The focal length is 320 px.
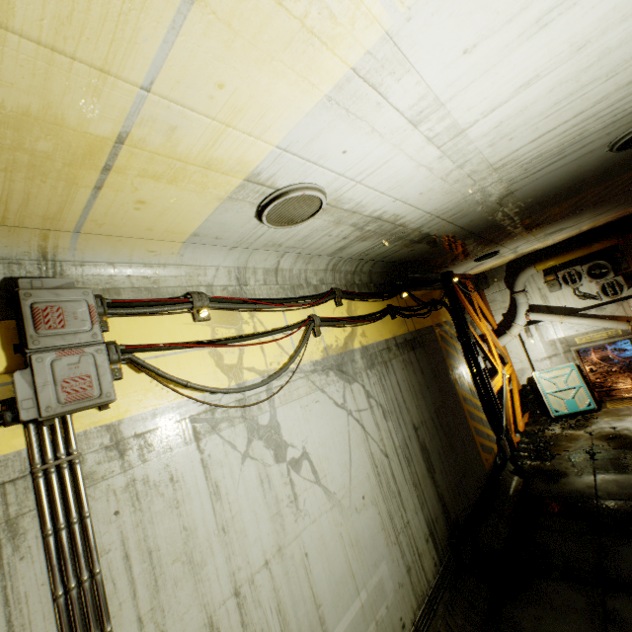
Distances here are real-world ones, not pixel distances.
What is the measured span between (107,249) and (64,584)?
2.92 meters

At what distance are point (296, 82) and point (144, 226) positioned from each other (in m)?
2.05

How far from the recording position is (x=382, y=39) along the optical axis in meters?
2.03

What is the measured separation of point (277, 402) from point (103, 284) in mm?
2598

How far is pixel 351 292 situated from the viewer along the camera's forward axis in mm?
6711

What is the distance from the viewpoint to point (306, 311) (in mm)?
5605

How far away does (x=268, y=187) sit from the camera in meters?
3.20

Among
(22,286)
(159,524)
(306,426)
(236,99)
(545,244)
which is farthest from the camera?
(545,244)

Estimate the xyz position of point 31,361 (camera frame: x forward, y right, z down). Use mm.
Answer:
(2625, -2367, 381)

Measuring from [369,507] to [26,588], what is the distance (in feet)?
14.1

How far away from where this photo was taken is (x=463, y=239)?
7.94 metres

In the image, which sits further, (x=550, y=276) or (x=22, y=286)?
(x=550, y=276)

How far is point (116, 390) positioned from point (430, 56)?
12.9ft

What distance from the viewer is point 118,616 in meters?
2.63

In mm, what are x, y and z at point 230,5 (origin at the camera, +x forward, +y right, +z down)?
(1592, -430, -1564)

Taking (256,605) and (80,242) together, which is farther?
(256,605)

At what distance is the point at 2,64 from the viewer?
1.54 m

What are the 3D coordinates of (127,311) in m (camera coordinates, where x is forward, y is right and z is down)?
(3.39, -2.02, -0.05)

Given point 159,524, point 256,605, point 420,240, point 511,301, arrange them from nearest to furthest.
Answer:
point 159,524
point 256,605
point 420,240
point 511,301

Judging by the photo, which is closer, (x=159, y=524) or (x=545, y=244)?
(x=159, y=524)

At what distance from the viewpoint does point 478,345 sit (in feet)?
41.7

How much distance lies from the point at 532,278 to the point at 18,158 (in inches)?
682

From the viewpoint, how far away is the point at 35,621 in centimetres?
231
